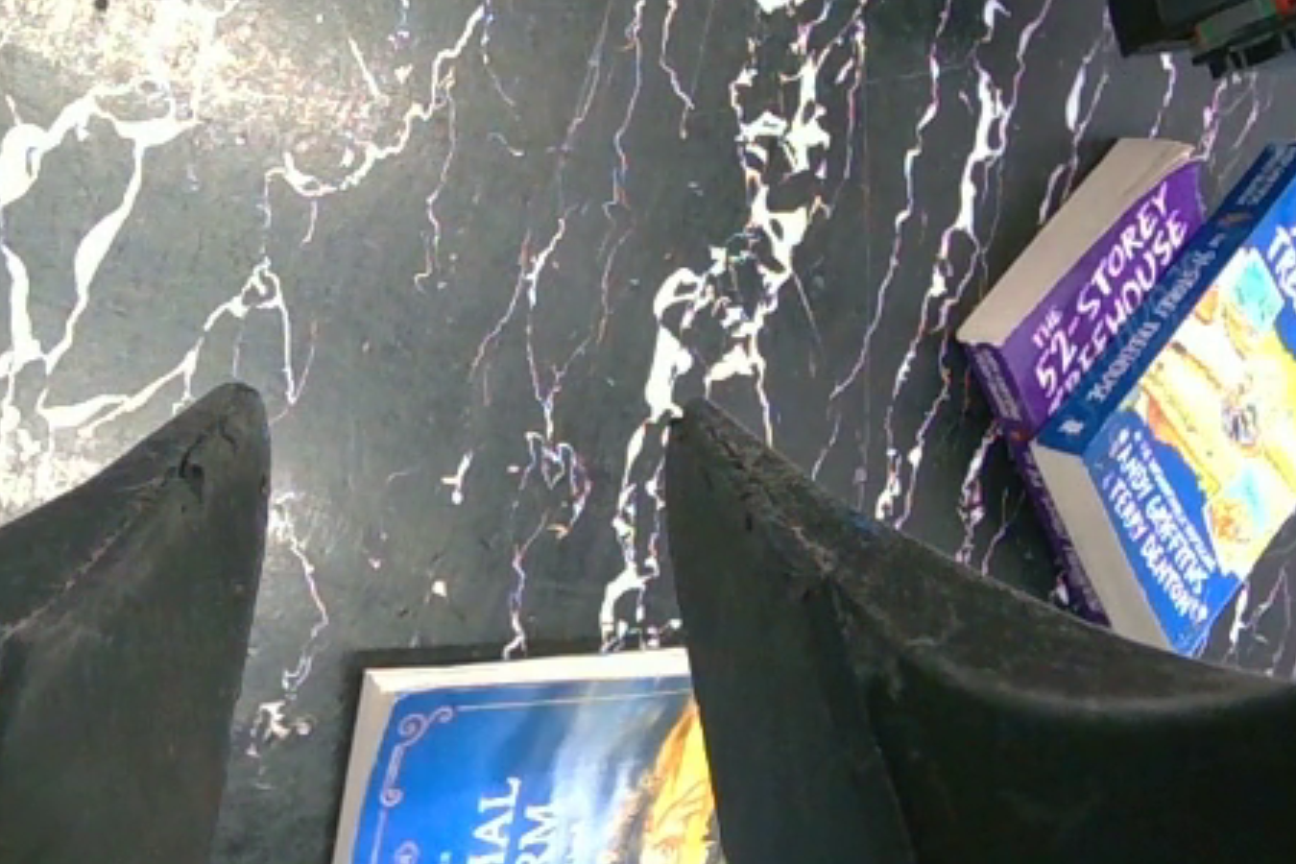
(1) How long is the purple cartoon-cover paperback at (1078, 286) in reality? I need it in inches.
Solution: ~5.5 inches
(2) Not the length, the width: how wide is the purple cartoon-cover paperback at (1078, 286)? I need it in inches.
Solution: ~2.0 inches
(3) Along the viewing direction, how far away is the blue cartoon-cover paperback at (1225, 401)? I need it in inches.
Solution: ~20.7 inches
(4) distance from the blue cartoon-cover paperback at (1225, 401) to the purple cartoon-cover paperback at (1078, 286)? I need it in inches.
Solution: ~3.6 inches
